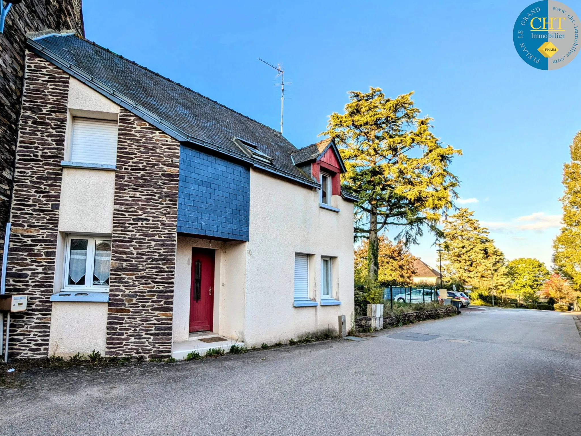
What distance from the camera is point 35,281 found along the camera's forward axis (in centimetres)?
697

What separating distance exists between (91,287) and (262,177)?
514 centimetres

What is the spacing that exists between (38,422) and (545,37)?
1545 cm

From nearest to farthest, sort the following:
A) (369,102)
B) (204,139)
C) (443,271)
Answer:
(204,139), (369,102), (443,271)

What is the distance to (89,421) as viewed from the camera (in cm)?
434

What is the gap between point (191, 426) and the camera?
13.9 feet

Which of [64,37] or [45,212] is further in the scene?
[64,37]

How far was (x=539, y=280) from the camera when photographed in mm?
64025

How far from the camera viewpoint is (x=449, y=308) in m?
21.7

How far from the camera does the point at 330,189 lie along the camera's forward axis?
12662 mm

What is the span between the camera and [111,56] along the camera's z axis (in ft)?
35.2

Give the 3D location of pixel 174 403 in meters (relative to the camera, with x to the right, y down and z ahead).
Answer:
(-1.71, 2.74, 4.96)

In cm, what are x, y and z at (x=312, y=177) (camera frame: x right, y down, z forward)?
(79, -142, 1179)

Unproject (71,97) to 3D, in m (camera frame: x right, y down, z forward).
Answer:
(-5.01, -2.75, 7.68)

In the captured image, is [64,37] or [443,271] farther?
[443,271]

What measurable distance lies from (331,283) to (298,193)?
11.8 feet

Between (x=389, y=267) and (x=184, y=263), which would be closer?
(x=184, y=263)

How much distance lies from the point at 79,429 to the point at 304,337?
23.2 ft

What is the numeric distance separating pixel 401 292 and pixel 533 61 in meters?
14.7

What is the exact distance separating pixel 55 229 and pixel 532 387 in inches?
398

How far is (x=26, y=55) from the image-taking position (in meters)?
7.72

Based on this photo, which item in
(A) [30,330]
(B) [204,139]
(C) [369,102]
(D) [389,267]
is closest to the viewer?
(A) [30,330]

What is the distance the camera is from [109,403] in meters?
4.89
